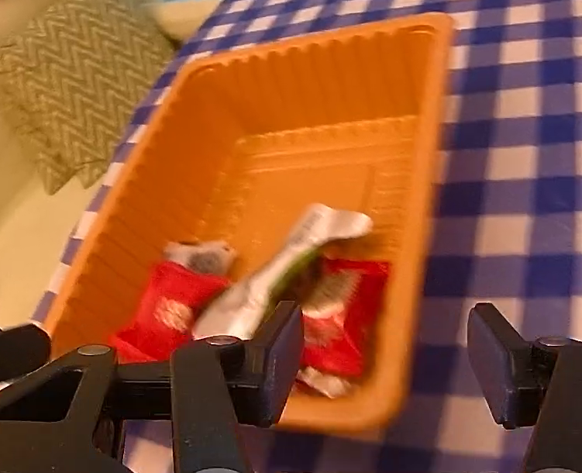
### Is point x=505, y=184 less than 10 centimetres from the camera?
no

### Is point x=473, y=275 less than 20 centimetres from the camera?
no

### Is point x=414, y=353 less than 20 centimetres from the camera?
no

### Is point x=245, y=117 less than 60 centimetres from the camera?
yes

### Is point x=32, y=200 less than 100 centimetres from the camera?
no

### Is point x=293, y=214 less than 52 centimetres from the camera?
yes

